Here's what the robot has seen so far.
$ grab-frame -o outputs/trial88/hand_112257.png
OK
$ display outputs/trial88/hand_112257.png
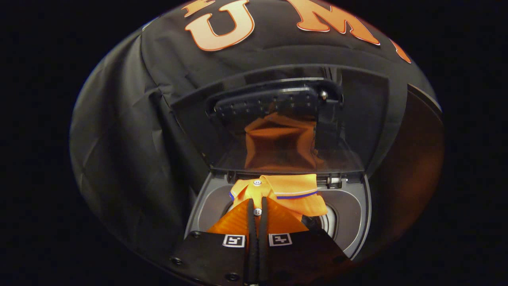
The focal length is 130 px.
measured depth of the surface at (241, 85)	15.9 cm
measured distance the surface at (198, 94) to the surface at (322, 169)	27.3 cm
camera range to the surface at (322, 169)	22.9 cm
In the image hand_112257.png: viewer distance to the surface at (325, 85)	13.0 cm
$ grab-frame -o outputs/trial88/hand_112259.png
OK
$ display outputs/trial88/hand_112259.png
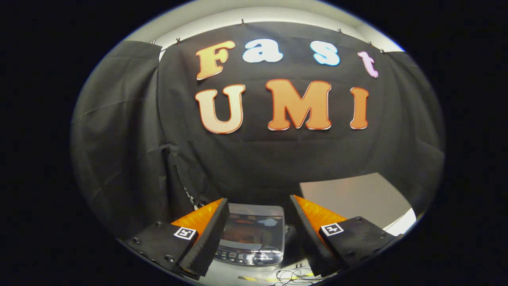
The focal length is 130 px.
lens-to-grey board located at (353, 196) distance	30.8 cm
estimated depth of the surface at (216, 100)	71.9 cm
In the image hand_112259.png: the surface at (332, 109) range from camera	64.9 cm
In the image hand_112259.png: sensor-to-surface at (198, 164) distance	90.5 cm
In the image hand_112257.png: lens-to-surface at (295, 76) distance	13.3 cm
